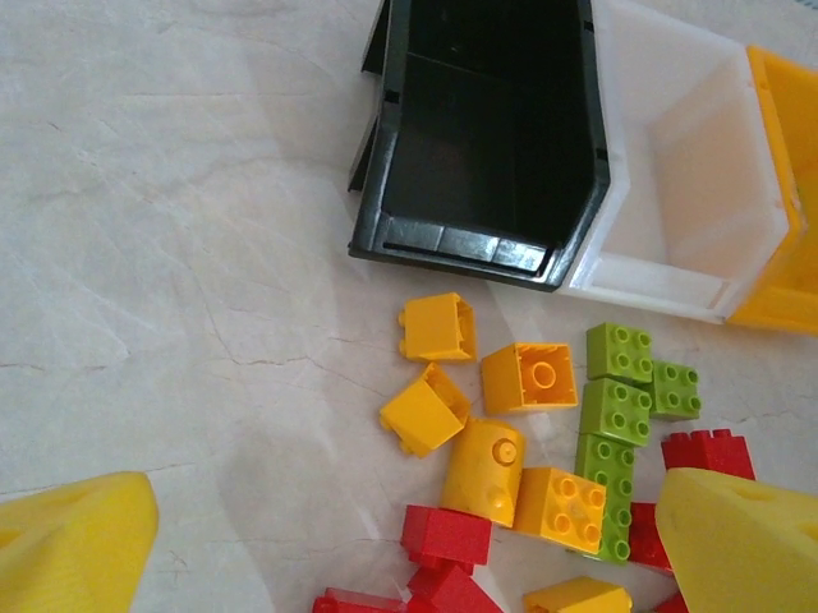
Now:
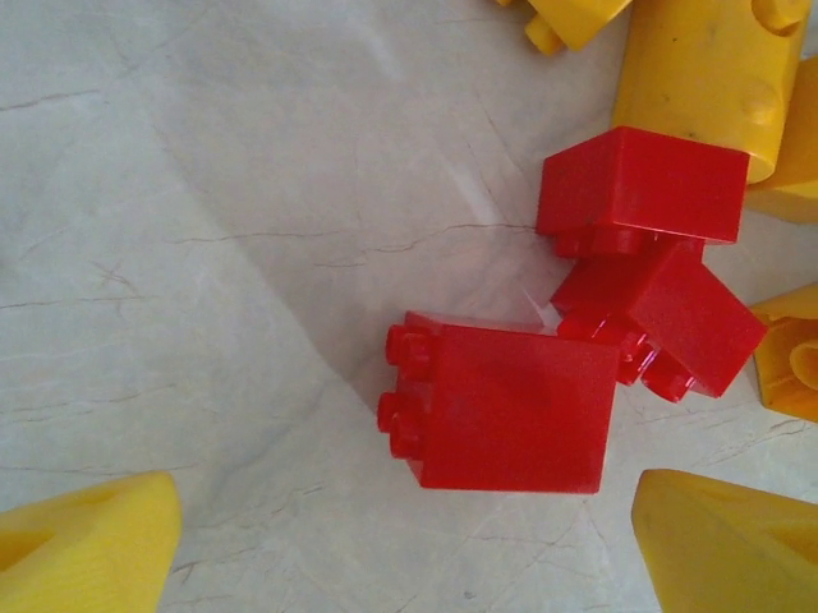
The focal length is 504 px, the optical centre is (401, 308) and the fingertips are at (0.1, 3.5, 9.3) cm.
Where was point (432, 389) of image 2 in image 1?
out of view
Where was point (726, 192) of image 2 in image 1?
[480, 540]
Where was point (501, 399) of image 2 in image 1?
out of view
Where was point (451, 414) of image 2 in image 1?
out of view
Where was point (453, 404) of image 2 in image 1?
out of view
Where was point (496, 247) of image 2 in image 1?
[378, 552]
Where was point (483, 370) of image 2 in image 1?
out of view
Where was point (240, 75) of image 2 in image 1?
[261, 458]
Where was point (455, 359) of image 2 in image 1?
out of view
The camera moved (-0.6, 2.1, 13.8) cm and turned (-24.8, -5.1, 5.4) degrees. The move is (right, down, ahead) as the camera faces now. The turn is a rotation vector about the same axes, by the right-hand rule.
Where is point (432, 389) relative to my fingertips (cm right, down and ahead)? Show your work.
Match in image 1: out of view, so can't triangulate
Estimated depth ≈ 9.3 cm
Right of the camera = (x - centre x) * depth / focal length = (432 - 401) * 9.3 / 504 = 0.6 cm
Down from the camera = (y - centre y) * depth / focal length = (389 - 308) * 9.3 / 504 = 1.5 cm
From the fingertips = (right, down, depth) - fingertips = (0.6, 1.5, 9.3) - (0.1, 3.5, 9.3) = (0.5, -2.0, 0.0) cm
Would the fingertips close on that exact spot? maybe
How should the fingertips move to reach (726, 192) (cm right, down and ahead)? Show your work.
Match in image 1: (480, 540)
Lens distortion: small
Corrected for the turn = (480, 540) rotated by (24.8, 5.1, -5.4) degrees = (528, 300)
Shift in x = 528 - 726 = -198 px
Pixels from centre = 528 - 401 = 127 px
Depth = (focal length * move right - pixels from centre * move ahead) / shift = (504 * (-0.6) - 127 * 13.8) / (-198) = (-302.4 - 1752.6) / (-198) = -2055 / (-198) = 10.4 cm
Right of the camera = (x - centre x) * depth / focal length = (726 - 401) * 10.4 / 504 = 6.7 cm
Down from the camera = (y - centre y) * depth / focal length = (192 - 308) * 10.4 / 504 = -2.4 cm
From the fingertips = (right, down, depth) - fingertips = (6.7, -2.4, 10.4) - (0.1, 3.5, 9.3) = (6.6, -5.9, 1.1) cm
Would the fingertips close on that exact spot? no
